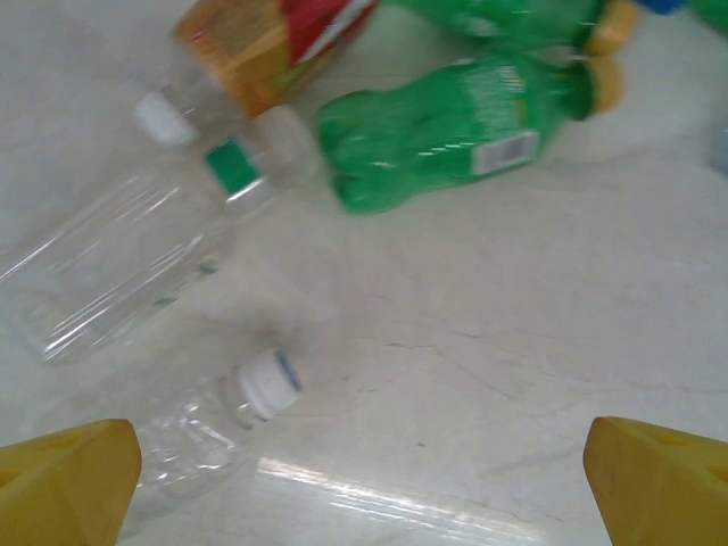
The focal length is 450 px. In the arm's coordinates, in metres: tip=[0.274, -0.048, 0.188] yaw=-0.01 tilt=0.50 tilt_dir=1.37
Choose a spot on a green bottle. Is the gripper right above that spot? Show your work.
Green bottle: pixel (476, 120)
Where the gripper would land: (329, 344)
Offset right in the picture ≈ 0.066 m
Offset up in the picture ≈ 0.112 m
Picture right, in the arm's axes = (cos(yaw), sin(yaw)) = (cos(-0.01), sin(-0.01)) = (1.000, -0.010)
Picture up, in the arm's axes = (-sin(yaw), cos(yaw)) = (0.010, 1.000)
Move = offset right · picture right + offset up · picture up = 0.066 · (1.000, -0.010) + 0.112 · (0.010, 1.000) = (0.067, 0.111) m
Goal = tip + move = (0.274, -0.048) + (0.067, 0.111) = (0.341, 0.063) m
Length of the move = √(0.067² + 0.111²) = 0.130 m
Lined up (within 0.02 m)? 0.130 ≥ 0.02, so no
